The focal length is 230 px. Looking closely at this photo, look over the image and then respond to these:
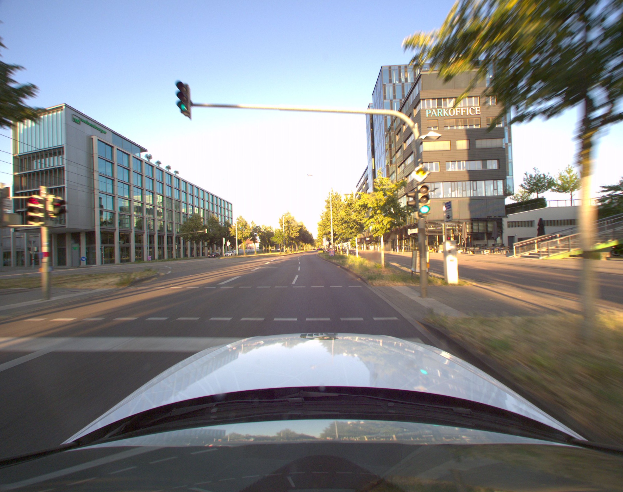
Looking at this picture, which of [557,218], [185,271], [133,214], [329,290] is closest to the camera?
[329,290]

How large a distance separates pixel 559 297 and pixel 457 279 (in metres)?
2.87

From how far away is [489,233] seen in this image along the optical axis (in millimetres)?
35893

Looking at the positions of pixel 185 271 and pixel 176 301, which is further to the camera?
pixel 185 271

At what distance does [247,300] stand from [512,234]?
43.4 meters

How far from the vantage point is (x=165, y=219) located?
64536 millimetres

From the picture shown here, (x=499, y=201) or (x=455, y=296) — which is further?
(x=499, y=201)

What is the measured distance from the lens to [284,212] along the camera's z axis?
6051cm

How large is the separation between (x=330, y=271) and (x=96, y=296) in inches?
415

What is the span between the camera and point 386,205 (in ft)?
37.7

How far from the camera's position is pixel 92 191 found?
148 feet

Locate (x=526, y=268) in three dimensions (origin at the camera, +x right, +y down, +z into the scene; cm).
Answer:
(1159, 131, 1281)

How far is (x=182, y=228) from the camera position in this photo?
2291 inches

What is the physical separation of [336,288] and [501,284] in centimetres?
657

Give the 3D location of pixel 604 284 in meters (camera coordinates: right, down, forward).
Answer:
(9.81, 1.35, 7.92)

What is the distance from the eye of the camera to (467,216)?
3589 centimetres

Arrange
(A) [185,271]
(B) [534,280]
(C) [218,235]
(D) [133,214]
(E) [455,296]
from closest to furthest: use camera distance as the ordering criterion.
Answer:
(E) [455,296] → (B) [534,280] → (A) [185,271] → (D) [133,214] → (C) [218,235]

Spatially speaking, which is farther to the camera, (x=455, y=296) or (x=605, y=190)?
(x=605, y=190)

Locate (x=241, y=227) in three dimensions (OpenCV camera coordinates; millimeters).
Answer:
(-18950, -4348, 59490)

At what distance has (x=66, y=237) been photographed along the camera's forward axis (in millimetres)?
46699

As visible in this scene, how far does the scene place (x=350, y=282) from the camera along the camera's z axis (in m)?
9.64

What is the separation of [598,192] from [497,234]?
11009 mm

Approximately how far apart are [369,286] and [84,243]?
6060 cm
